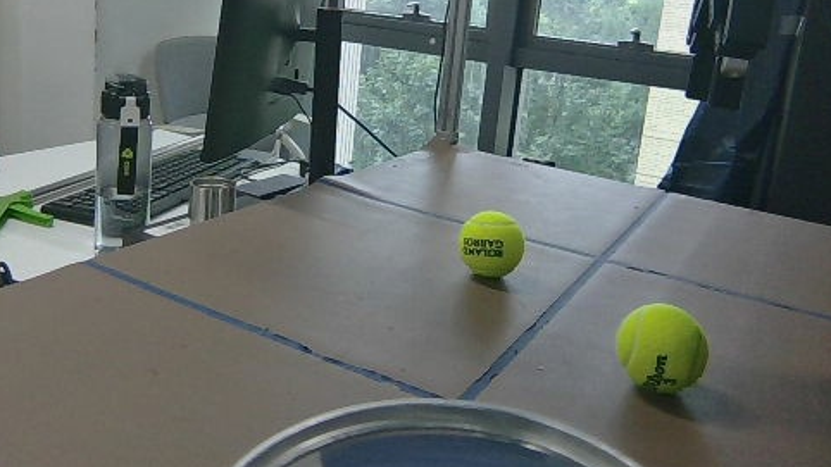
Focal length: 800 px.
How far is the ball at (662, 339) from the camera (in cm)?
60.2
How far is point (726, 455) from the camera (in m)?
0.549
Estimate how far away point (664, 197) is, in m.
1.223
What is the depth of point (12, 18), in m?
2.416
